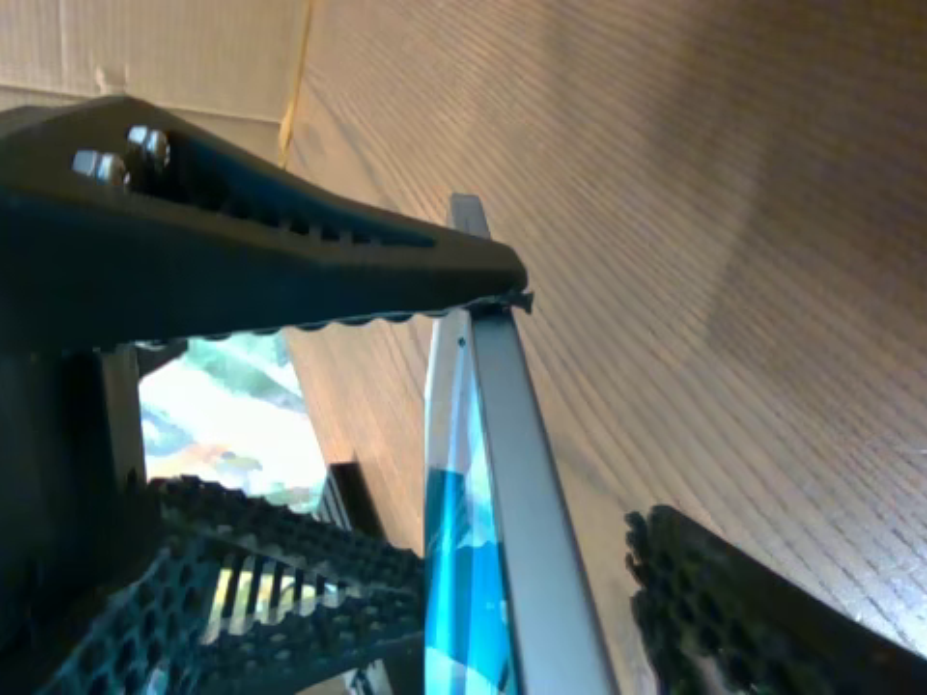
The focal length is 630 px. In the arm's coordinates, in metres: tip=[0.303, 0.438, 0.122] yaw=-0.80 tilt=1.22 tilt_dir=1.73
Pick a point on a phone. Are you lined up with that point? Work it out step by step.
Phone: at (503, 502)
Going straight down, the gripper lands at: (896, 527)
Offset right in the picture ≈ 0.037 m, after correcting for the viewing angle (in raw pixels, the point is left of the landing spot)
Offset up in the picture ≈ 0.015 m
Picture right, in the arm's axes = (cos(yaw), sin(yaw)) = (cos(-0.80), sin(-0.80)) = (0.697, -0.717)
Picture up, in the arm's axes = (-sin(yaw), cos(yaw)) = (0.717, 0.697)
Move = offset right × picture right + offset up × picture up = 0.037 × (0.697, -0.717) + 0.015 × (0.717, 0.697) = (0.037, -0.016) m
Goal = tip + move = (0.303, 0.438) + (0.037, -0.016) = (0.340, 0.422) m
Length of the move = √(0.037² + (-0.016)²) = 0.040 m
Lined up (within 0.02 m)? 0.040 ≥ 0.02, so no
